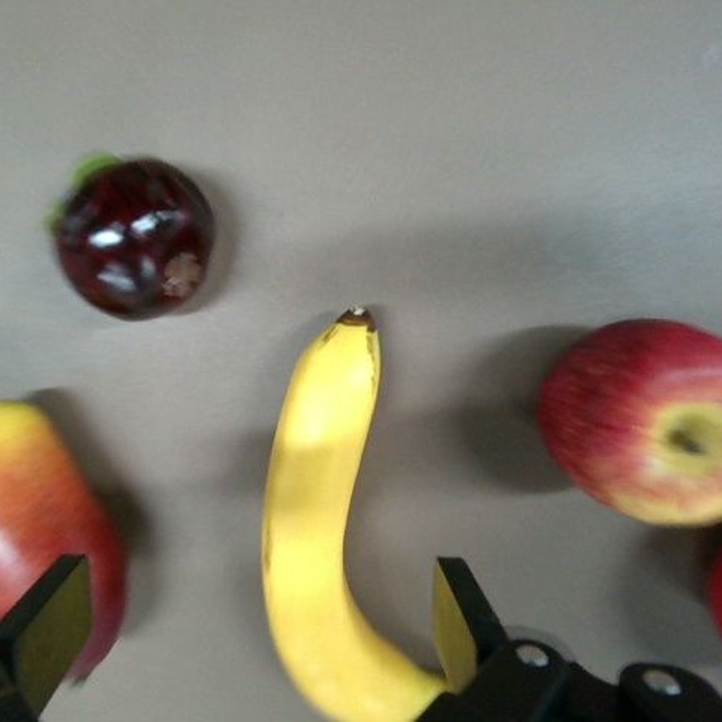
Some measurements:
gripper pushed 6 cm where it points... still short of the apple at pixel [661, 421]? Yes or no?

No.

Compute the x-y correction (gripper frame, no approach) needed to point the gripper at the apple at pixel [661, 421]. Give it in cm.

right 12.9, up 4.2

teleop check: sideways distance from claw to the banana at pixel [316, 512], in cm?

right 1.7

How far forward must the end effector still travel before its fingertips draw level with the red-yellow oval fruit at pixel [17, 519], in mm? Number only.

56

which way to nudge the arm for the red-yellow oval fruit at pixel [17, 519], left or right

left

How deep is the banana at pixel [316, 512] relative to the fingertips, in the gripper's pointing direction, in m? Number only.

0.064

